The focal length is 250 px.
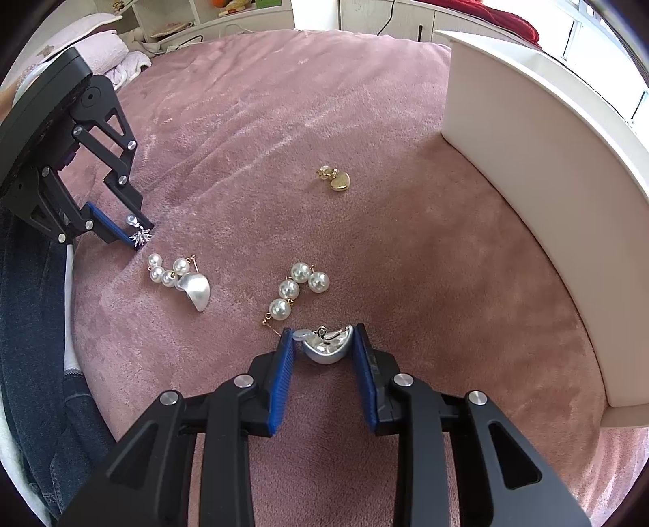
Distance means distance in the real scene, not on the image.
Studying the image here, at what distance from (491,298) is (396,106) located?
187 mm

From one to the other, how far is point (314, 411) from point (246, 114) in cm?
26.0

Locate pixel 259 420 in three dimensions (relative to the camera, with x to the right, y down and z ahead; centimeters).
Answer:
(-1.9, 4.4, 6.2)

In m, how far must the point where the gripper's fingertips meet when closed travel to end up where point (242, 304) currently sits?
0.049

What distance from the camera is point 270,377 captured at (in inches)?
3.11

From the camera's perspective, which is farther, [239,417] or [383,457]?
[383,457]

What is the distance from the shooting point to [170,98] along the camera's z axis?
0.277 metres

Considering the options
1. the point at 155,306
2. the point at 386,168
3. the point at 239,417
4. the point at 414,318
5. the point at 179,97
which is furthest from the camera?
the point at 179,97

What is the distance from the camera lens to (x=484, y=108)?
0.113 meters

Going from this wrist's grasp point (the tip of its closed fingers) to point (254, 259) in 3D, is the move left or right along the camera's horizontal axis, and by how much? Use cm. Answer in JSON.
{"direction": "left", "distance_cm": 4.2}

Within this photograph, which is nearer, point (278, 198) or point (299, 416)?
point (299, 416)

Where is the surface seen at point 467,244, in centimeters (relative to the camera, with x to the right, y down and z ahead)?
(8.6, -1.5, 13.1)

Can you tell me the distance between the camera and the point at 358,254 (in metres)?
0.137

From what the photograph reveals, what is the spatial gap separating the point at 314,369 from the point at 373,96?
0.797 feet

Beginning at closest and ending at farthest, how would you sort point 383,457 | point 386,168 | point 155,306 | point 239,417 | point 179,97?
point 239,417 < point 383,457 < point 155,306 < point 386,168 < point 179,97

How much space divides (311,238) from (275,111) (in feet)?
0.510

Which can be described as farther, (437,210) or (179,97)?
(179,97)

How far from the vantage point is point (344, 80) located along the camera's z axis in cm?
21.9

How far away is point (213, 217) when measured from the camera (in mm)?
161

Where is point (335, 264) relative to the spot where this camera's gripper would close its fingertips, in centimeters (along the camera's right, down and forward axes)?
(0.5, -3.9, 0.7)

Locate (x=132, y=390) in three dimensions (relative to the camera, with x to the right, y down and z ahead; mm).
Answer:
(-124, 78, 111)

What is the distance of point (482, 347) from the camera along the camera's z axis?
0.340ft

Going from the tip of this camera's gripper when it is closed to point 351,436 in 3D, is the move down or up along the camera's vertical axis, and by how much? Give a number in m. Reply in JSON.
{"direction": "down", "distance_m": 0.041}

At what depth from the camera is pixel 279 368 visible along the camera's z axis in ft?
0.279

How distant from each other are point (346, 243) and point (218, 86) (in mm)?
323

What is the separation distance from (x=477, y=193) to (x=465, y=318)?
0.303 feet

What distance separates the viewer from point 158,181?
0.626 ft
